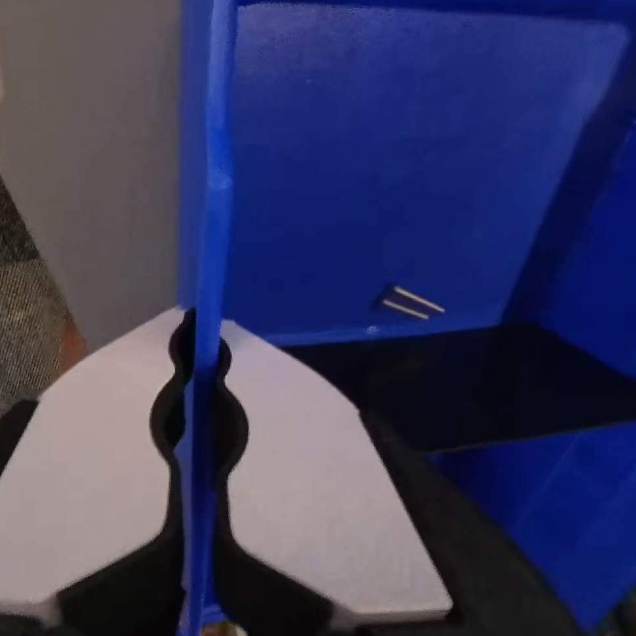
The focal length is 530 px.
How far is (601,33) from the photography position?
0.742 feet

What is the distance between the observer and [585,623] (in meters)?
0.277

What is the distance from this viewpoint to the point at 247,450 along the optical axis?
0.275 ft

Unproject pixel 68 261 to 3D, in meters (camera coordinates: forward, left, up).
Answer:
(0.197, 0.102, 0.022)

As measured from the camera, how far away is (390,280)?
25.2 cm

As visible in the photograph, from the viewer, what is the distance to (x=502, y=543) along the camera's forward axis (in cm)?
7.7

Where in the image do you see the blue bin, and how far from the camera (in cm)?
(461, 169), 23.6 cm

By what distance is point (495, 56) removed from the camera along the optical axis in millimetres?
215

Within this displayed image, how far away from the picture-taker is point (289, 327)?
0.246 metres

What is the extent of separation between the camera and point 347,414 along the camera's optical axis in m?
0.096

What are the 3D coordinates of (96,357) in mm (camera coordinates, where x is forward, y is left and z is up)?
(100, 46, -9)
